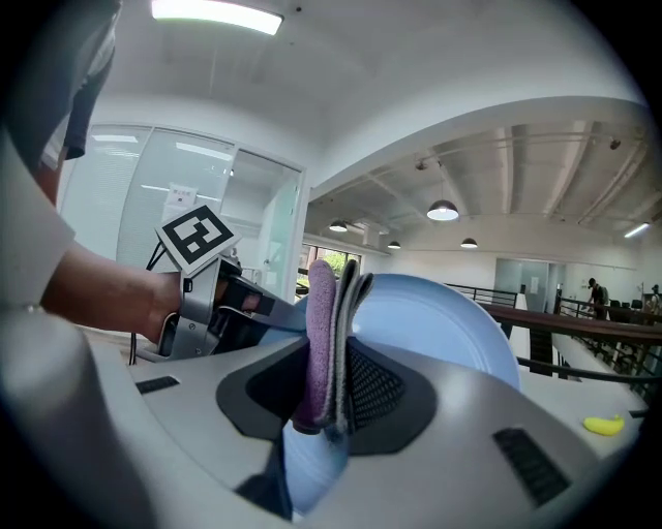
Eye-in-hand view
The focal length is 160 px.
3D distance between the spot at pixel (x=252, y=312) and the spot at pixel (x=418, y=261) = 7.20 metres.
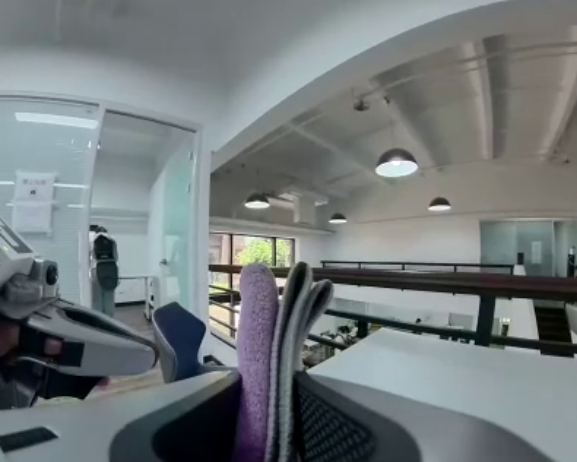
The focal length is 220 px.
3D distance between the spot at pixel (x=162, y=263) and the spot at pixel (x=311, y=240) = 5.72 metres.
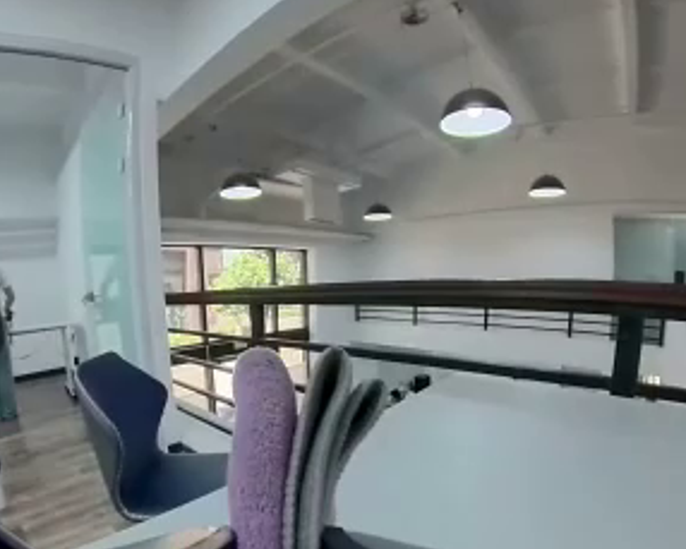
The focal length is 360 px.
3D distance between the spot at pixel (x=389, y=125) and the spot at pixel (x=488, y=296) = 5.44 metres.
